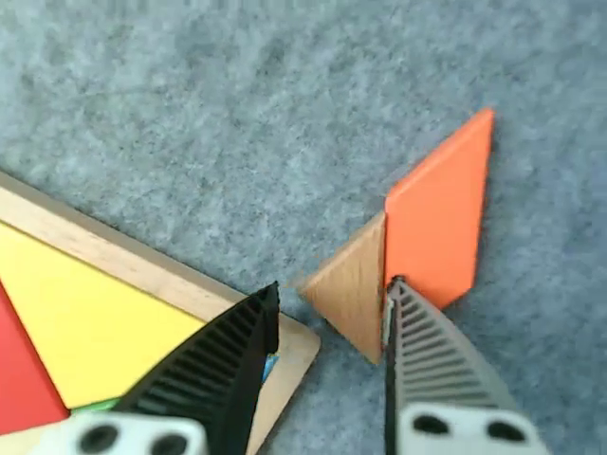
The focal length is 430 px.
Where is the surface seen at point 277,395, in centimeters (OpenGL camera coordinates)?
(-0.8, -5.4, -13.7)

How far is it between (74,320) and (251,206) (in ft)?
0.21

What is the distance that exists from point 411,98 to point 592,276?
0.249ft

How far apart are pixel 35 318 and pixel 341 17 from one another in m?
0.12

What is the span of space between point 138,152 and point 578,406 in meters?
0.16

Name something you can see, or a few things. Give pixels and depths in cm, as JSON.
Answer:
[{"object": "tray", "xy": [124, 254], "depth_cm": 12.4}, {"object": "triangle", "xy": [360, 275], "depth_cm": 12.0}]

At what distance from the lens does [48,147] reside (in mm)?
125

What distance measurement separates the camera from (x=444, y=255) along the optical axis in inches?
4.68

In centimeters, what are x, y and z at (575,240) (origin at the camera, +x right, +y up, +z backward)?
(7.9, -0.3, -12.4)

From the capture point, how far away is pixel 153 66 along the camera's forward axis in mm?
116

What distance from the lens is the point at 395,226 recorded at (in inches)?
4.62

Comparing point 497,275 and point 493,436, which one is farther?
point 497,275

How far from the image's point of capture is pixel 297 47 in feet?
0.37

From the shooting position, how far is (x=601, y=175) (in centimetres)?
11.8

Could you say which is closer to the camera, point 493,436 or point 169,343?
point 493,436

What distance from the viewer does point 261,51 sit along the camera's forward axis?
0.371 feet

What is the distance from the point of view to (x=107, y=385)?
0.452ft

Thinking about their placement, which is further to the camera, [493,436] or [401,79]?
[401,79]
